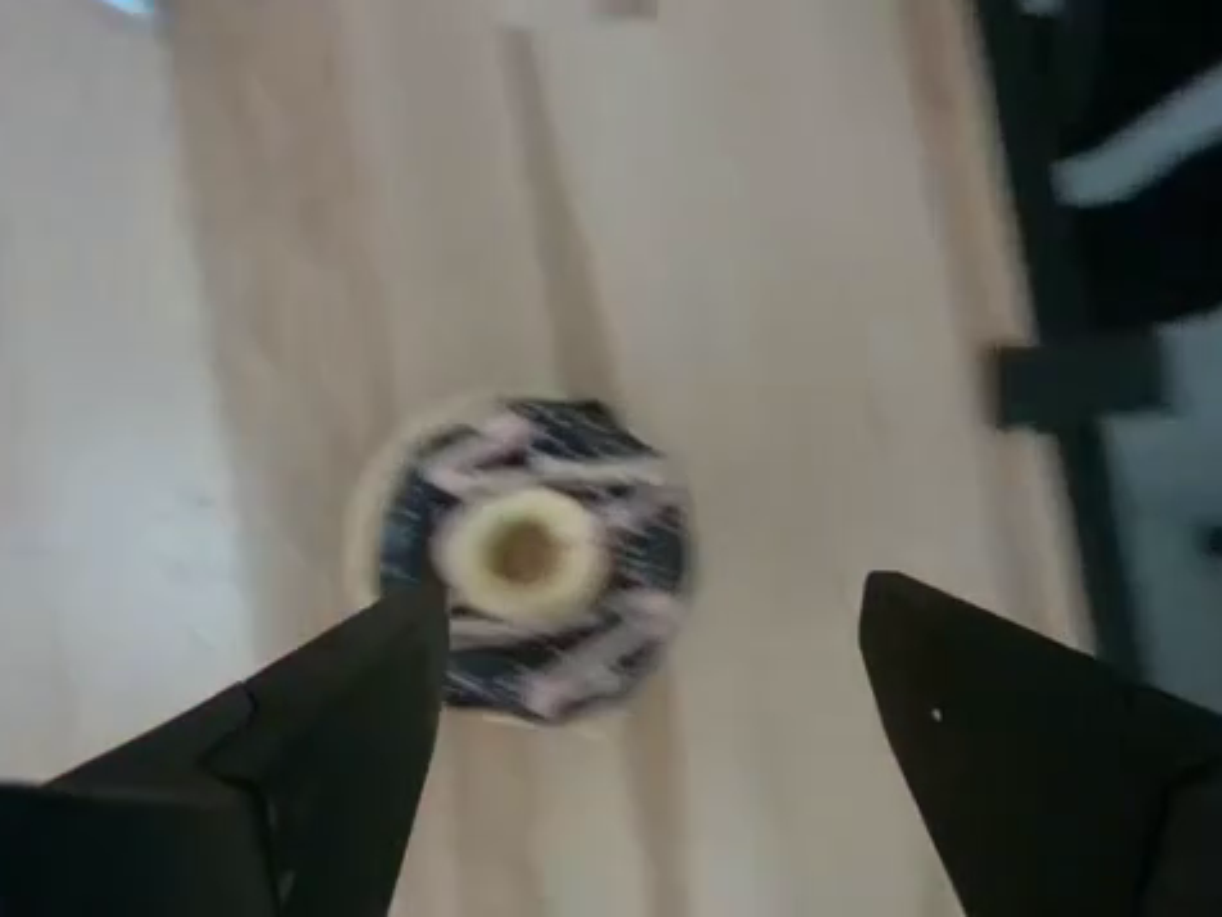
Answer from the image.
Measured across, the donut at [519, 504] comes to 9 cm.
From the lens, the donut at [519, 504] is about 20 cm away.
